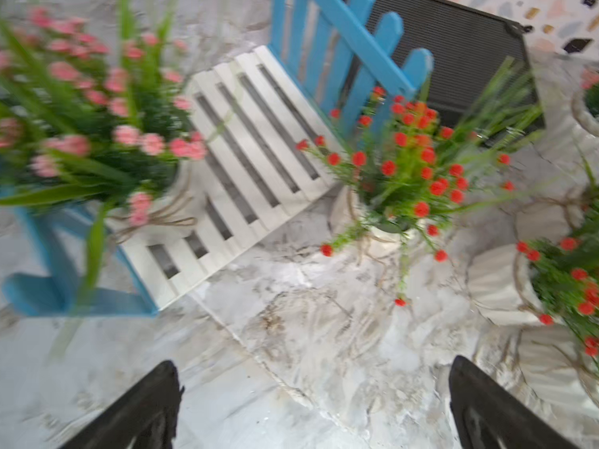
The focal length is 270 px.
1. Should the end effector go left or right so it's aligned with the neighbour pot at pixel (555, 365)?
right
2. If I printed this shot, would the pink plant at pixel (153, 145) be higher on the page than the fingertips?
yes
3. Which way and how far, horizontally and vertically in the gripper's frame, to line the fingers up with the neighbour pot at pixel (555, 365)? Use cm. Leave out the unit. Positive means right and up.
(27.5, -18.7)
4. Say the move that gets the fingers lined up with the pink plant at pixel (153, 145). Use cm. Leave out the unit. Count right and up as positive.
(-9.3, 5.4)
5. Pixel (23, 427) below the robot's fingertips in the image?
yes
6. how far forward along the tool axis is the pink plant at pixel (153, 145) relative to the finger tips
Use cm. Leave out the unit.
9.3
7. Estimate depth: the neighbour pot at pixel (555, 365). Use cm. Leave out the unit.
30.3
